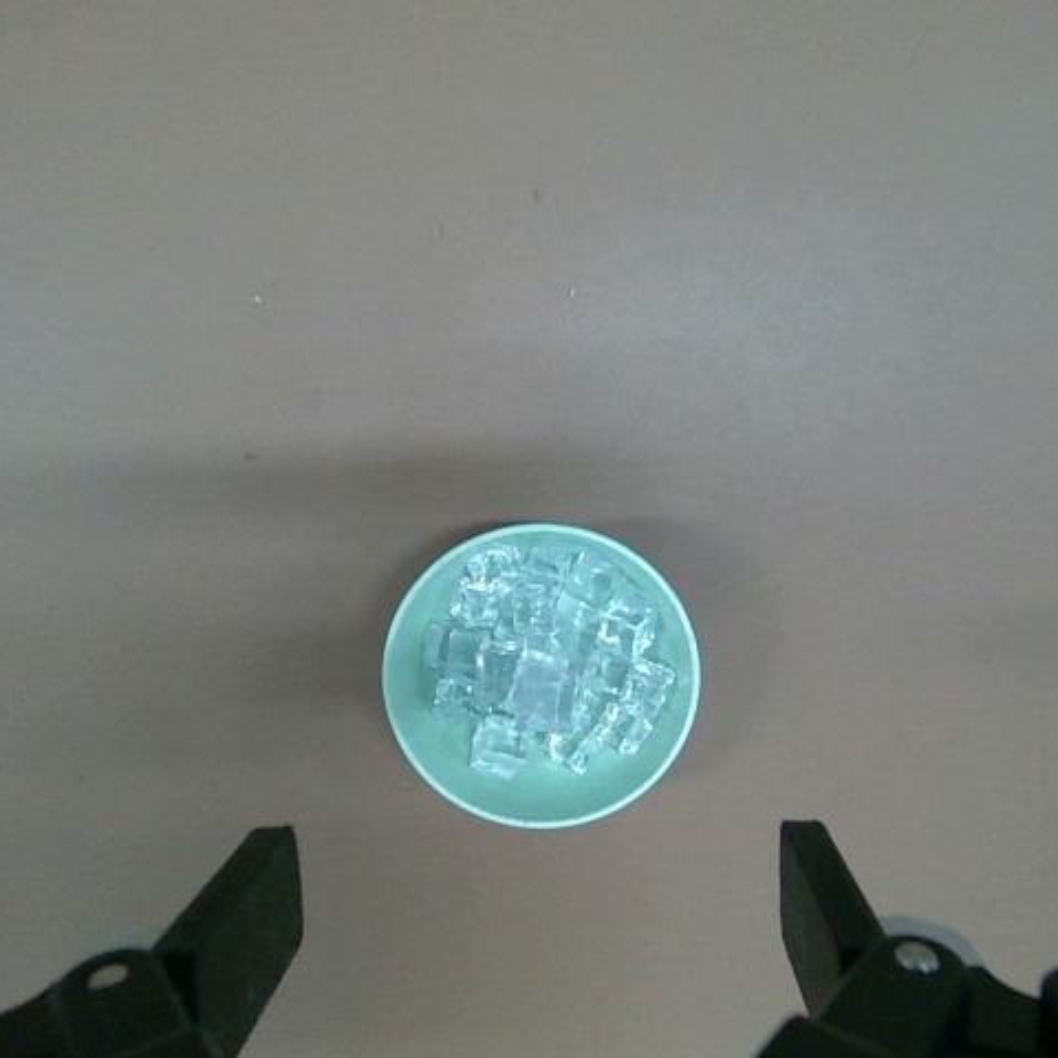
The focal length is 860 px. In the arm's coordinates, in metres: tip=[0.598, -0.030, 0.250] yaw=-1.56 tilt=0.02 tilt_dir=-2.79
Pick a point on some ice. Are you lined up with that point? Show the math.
Ice: at (543, 679)
Where the gripper would land: (563, 596)
Gap right in the picture ~ -0.010 m
Gap up in the picture ~ -0.039 m
Picture right, in the arm's axes = (cos(yaw), sin(yaw)) = (cos(-1.56), sin(-1.56)) = (0.011, -1.000)
Picture up, in the arm's axes = (-sin(yaw), cos(yaw)) = (1.000, 0.011)
Move = gap right * picture right + gap up * picture up = -0.010 * (0.011, -1.000) + (-0.039) * (1.000, 0.011) = (-0.039, 0.010) m
Target = tip + move = (0.598, -0.030) + (-0.039, 0.010) = (0.559, -0.020) m
Distance to move = sqrt((-0.039)**2 + 0.010**2) = 0.040 m
Lined up (within 0.02 m)? 0.040 >= 0.02, so no
